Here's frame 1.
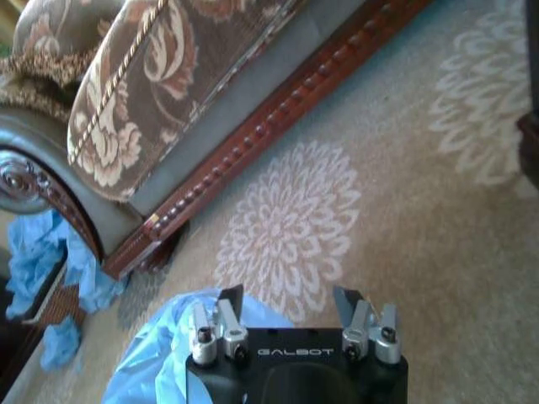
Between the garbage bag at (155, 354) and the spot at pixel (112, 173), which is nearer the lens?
garbage bag at (155, 354)
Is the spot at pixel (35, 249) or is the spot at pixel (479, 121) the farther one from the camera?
spot at pixel (35, 249)
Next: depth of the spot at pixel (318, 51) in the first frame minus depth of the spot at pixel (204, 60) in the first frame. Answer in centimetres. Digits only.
8.5
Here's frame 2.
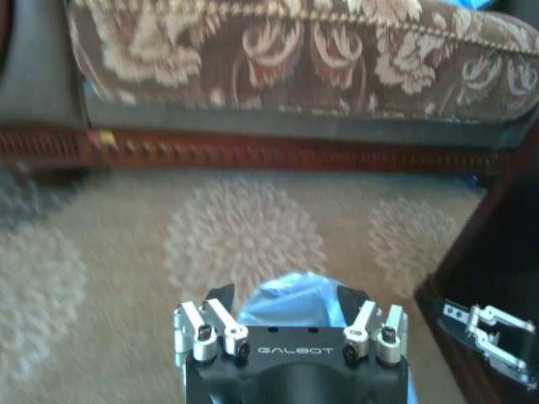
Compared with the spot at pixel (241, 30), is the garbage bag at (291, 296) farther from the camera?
no
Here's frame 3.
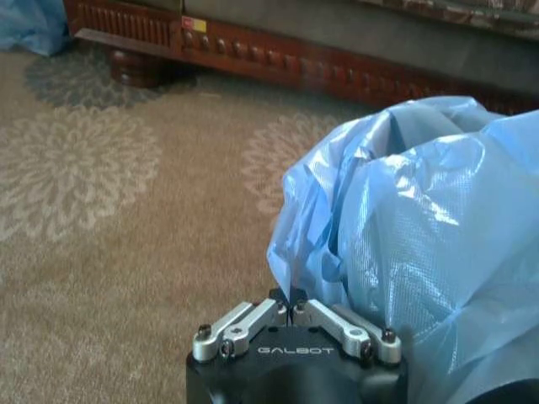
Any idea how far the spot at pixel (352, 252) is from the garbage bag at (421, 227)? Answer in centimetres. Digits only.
3.5
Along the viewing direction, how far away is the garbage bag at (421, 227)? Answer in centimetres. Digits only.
13.4
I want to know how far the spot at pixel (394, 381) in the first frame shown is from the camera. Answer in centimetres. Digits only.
11.9
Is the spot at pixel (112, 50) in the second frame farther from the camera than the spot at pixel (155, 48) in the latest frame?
no
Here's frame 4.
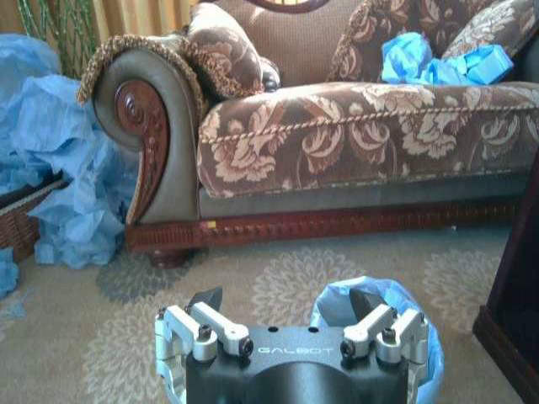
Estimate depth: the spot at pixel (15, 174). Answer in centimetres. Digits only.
109.3
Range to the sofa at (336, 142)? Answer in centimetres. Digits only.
86.8
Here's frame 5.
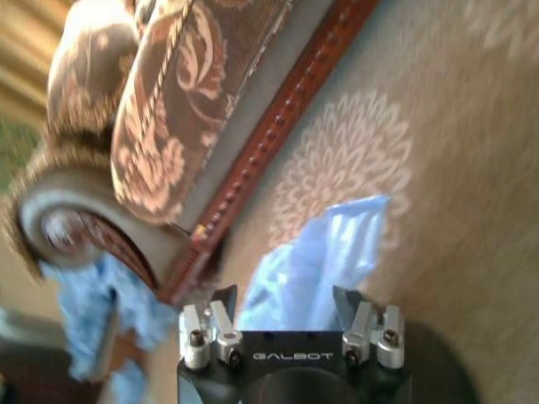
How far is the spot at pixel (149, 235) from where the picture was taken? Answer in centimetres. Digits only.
89.6
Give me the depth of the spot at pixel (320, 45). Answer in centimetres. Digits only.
70.0
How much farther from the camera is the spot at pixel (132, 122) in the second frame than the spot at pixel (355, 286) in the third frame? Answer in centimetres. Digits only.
54.6
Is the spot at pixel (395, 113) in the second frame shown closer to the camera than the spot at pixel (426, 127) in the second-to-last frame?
yes
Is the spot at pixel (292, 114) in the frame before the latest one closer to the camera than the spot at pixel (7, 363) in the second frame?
no
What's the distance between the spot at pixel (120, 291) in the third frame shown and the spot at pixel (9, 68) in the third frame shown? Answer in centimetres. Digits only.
63.9
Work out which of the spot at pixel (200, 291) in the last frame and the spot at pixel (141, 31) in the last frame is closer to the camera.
spot at pixel (141, 31) in the last frame
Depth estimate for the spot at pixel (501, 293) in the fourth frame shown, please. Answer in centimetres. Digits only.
74.3
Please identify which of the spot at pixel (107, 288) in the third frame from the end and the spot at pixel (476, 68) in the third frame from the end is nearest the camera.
spot at pixel (107, 288) in the third frame from the end
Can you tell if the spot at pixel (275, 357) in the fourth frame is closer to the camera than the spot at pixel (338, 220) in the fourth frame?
yes
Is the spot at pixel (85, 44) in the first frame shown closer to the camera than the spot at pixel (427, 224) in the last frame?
no
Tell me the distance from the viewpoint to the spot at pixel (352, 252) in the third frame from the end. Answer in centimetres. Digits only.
15.2
